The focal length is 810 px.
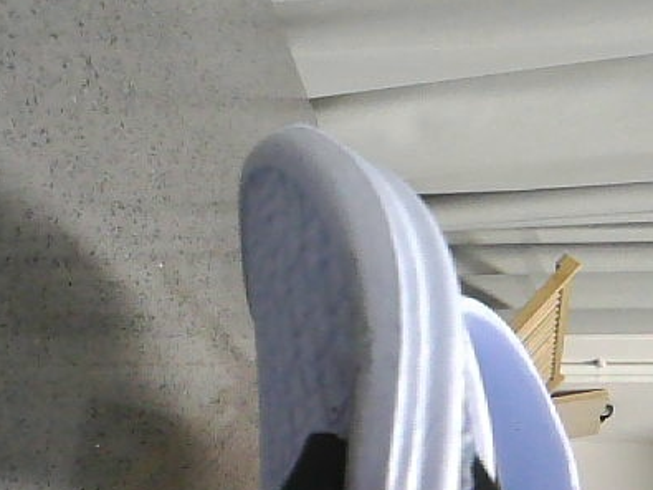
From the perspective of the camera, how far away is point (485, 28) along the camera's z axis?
0.707 m

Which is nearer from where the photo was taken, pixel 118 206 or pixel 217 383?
pixel 118 206

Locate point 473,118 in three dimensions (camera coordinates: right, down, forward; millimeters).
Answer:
(151, -130, 830)

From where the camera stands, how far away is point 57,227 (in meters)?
0.361

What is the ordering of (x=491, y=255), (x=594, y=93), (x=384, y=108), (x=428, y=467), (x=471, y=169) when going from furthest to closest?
1. (x=491, y=255)
2. (x=471, y=169)
3. (x=384, y=108)
4. (x=594, y=93)
5. (x=428, y=467)

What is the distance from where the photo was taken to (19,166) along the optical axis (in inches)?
13.22

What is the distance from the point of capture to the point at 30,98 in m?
0.345

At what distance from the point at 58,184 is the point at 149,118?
0.332 ft

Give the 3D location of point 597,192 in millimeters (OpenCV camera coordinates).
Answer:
(318, -61, 937)

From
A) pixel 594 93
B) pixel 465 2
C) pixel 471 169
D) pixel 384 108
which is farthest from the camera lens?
pixel 471 169

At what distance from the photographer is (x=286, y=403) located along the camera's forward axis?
0.142 m

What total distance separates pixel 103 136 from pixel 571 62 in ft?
1.528

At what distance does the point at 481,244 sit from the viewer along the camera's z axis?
1.098 m

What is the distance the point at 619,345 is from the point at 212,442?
962 mm

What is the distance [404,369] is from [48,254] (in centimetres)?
28.5

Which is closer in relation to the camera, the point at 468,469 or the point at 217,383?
the point at 468,469

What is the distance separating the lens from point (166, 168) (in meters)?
0.472

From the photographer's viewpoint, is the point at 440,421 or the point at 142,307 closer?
the point at 440,421

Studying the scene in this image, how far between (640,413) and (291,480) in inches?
66.01

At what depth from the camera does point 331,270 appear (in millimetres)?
124

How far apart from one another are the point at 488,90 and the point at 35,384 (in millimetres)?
571

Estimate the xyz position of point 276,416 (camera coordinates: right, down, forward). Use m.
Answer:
(-0.009, 0.031, 0.149)

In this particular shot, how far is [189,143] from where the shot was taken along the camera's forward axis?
0.507 meters
